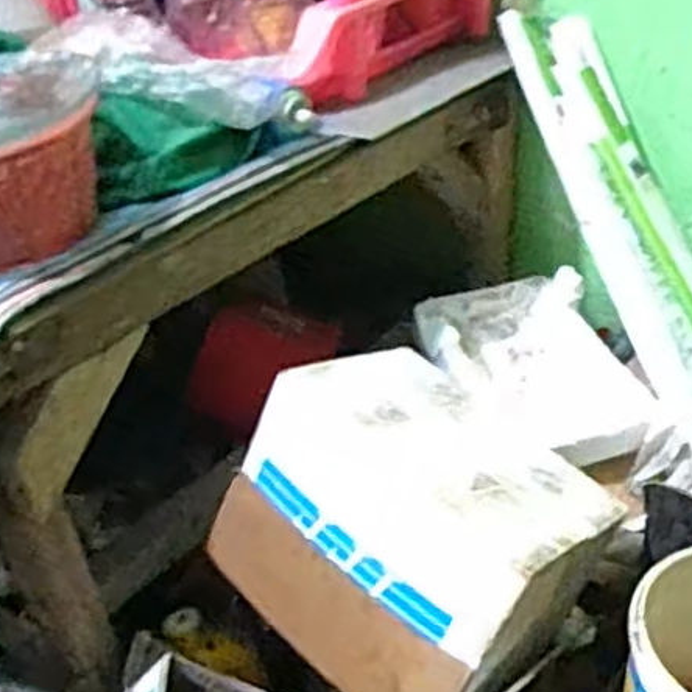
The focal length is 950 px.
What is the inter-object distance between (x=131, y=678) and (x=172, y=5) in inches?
26.57

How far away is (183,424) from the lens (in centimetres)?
115.0

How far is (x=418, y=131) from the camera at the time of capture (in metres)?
0.957

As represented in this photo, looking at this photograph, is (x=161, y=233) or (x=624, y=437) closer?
(x=161, y=233)

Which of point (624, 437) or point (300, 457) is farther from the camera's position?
point (624, 437)

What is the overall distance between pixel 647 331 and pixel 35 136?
0.636 meters

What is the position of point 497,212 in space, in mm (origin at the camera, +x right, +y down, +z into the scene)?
(186, -160, 1152)

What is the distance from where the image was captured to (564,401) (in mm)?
985

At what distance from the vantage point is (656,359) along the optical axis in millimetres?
1003

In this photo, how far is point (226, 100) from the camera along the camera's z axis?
80.7 cm

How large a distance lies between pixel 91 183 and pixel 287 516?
0.992ft

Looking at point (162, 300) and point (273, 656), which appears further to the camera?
point (273, 656)

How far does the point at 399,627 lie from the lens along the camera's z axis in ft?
2.373

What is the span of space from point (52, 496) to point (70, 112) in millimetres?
286

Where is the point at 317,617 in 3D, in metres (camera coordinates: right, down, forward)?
(-0.021, 0.217, 0.755)

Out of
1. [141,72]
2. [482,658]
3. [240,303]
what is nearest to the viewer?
[482,658]

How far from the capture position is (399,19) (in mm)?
983

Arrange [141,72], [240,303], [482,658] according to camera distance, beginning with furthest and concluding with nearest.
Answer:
[240,303], [141,72], [482,658]

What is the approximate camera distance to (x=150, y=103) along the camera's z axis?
822 mm

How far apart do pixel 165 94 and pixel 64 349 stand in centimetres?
23.4

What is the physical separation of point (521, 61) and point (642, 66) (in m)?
0.135

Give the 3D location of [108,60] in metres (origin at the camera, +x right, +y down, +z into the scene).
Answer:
(-0.184, -0.223, 0.781)

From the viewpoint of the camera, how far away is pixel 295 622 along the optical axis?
2.505 ft
